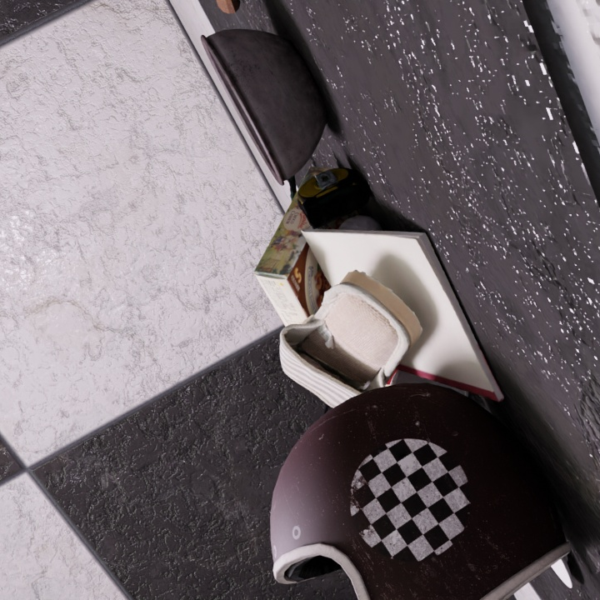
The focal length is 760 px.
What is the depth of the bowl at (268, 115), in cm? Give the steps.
Endpoints: (218, 31), (294, 175)
True span ≈ 14.6 cm
Span in the image = sqrt((294 - 218)^2 + (175 - 31)^2) = 163 px
Distance from the camera = focal length * true span / span in the image = 760 * 14.6 / 163 = 68.1 cm
